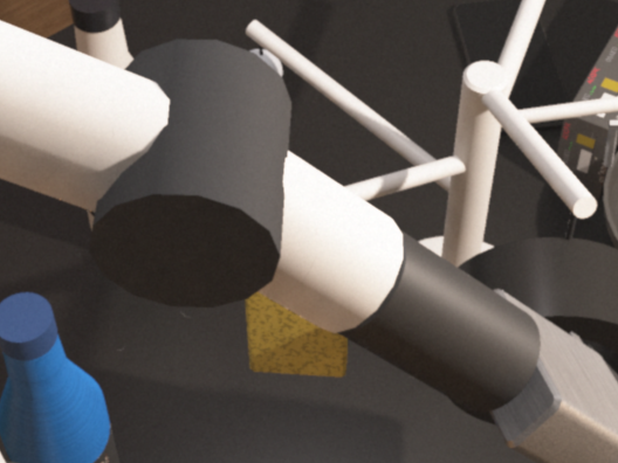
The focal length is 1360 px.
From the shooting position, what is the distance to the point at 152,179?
378 mm

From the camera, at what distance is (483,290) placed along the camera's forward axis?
1.533 feet

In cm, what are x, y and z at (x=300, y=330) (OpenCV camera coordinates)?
(-0.5, 5.6, 77.5)

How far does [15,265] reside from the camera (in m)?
0.983

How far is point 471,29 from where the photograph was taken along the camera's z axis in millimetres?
1116

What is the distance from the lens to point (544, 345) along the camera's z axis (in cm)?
49.7

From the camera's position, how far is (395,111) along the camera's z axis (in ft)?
3.520

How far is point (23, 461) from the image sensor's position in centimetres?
74.1

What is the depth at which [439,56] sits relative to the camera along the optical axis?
110.9 centimetres

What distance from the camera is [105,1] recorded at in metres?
0.817

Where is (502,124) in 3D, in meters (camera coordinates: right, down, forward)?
(0.105, -0.058, 0.740)

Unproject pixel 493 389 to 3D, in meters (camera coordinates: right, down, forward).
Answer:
(0.063, 0.054, 0.469)
